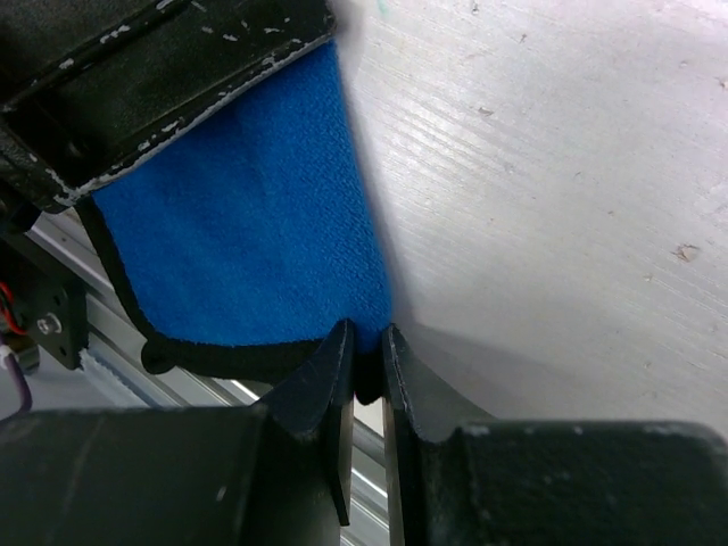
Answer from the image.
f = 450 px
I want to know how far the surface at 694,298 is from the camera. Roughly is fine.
0.11 metres
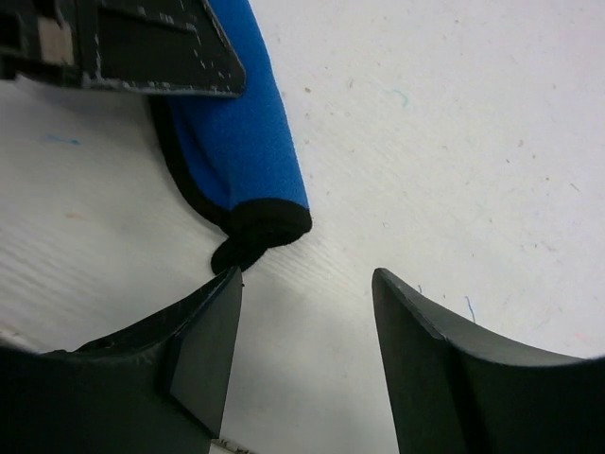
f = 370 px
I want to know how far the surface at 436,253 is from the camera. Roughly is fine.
0.24 metres
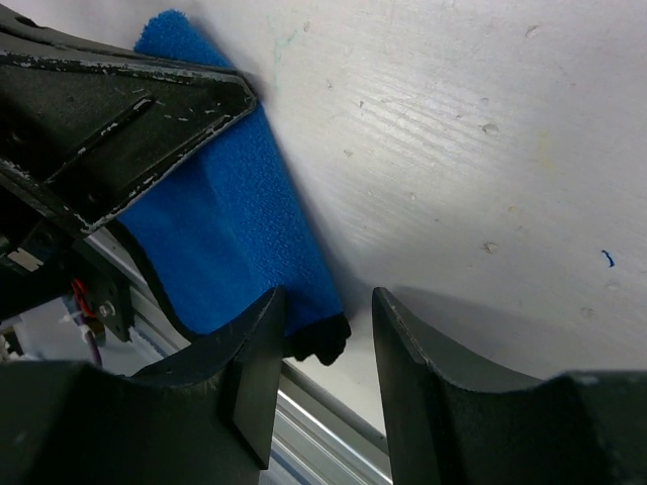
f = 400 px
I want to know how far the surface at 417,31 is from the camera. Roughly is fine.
0.11 metres
